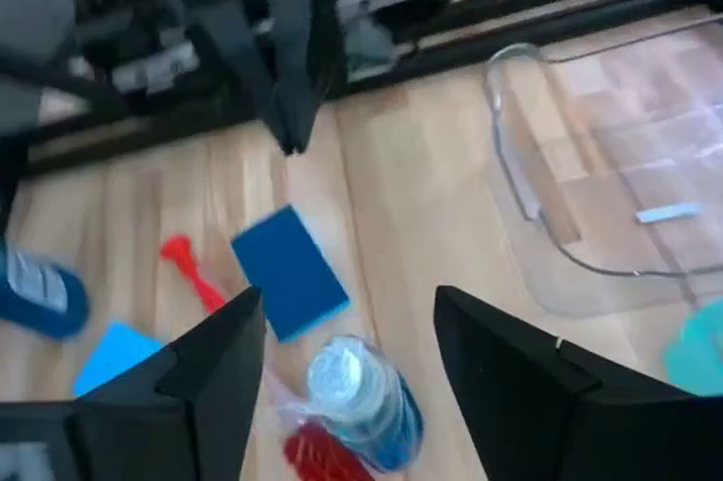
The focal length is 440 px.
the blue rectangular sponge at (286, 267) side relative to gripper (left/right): Left.
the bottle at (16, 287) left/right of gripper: Left.
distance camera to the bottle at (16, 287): 33 cm.
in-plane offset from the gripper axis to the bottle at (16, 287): Left 24 cm / down 10 cm.
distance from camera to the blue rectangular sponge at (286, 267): 36 cm.
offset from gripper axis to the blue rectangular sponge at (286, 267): Left 4 cm / down 10 cm.
